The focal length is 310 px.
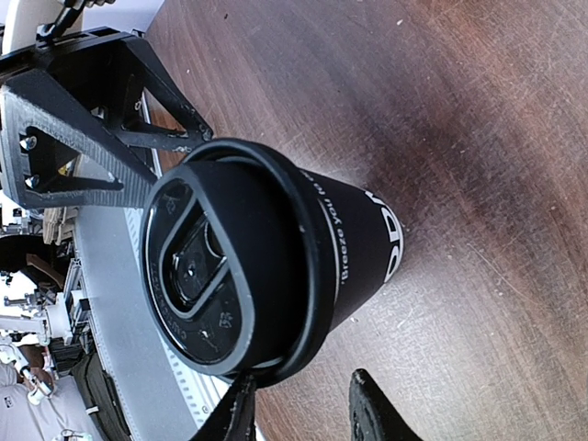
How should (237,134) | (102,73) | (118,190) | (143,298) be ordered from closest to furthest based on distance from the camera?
(118,190) → (102,73) → (237,134) → (143,298)

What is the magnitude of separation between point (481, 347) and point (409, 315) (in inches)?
1.90

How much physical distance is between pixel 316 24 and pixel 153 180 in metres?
0.177

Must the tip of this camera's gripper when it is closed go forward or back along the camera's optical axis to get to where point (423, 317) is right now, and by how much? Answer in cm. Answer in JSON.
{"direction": "forward", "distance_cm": 7.3}

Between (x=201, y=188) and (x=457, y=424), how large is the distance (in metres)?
0.195

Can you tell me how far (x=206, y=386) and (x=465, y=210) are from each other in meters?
0.313

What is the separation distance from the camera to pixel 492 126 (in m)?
0.138

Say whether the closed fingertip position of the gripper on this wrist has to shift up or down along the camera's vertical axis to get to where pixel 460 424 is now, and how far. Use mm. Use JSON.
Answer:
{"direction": "down", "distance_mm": 73}

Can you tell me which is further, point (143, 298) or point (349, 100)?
point (143, 298)

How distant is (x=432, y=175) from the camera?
161 mm

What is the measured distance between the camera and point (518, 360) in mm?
128

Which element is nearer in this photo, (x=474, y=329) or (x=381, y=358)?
(x=474, y=329)

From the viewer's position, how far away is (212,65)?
0.940 ft

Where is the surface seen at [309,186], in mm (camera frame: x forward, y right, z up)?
(88, 3, 9)

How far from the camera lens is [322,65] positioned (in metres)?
0.204

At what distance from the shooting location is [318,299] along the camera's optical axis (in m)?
0.080

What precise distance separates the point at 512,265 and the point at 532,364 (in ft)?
0.191

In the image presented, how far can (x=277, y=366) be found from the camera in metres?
0.085

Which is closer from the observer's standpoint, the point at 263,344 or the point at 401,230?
the point at 263,344

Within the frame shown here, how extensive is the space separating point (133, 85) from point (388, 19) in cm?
16.3

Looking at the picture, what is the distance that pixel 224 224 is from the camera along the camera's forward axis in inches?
3.01

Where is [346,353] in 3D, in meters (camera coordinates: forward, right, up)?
(0.197, 0.033, -0.092)

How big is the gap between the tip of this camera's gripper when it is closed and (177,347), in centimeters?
4.6

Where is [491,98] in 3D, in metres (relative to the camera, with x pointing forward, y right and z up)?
(0.137, 0.103, 0.064)

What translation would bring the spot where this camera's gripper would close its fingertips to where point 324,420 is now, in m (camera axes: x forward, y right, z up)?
(0.116, 0.019, -0.103)

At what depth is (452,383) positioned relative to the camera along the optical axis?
0.151 m

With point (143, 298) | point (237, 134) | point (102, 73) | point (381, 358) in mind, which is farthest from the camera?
point (143, 298)
